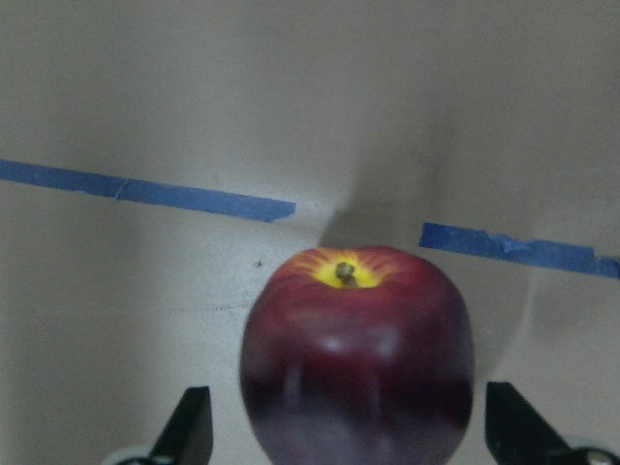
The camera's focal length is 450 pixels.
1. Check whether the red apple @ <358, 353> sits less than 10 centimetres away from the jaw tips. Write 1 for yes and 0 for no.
1
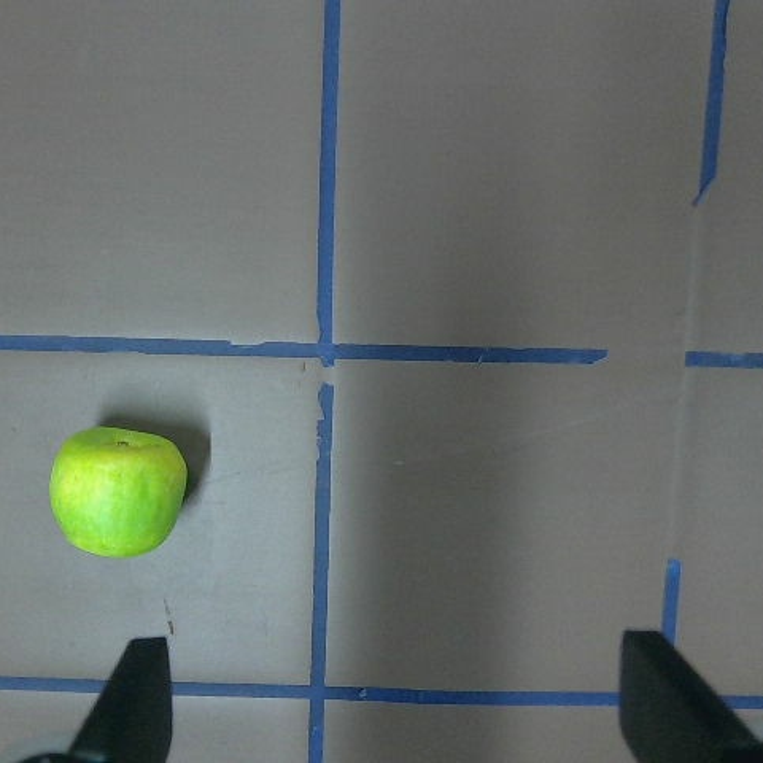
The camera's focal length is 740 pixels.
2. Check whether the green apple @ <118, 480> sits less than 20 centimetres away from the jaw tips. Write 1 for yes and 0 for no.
0
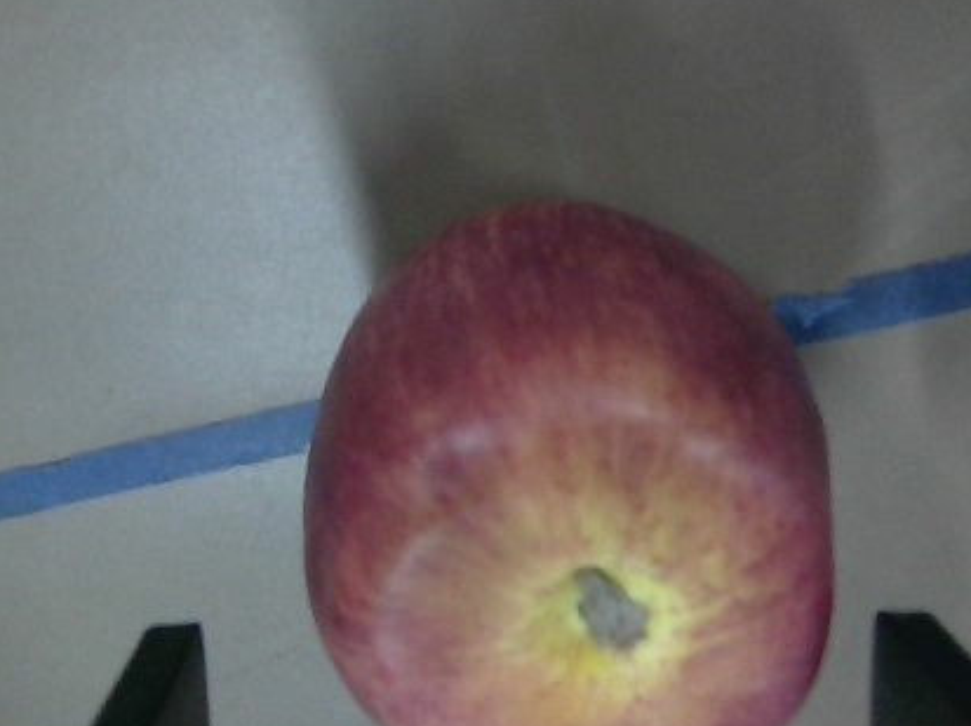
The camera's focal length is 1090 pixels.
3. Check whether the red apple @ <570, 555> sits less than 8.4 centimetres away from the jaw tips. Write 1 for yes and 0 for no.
1
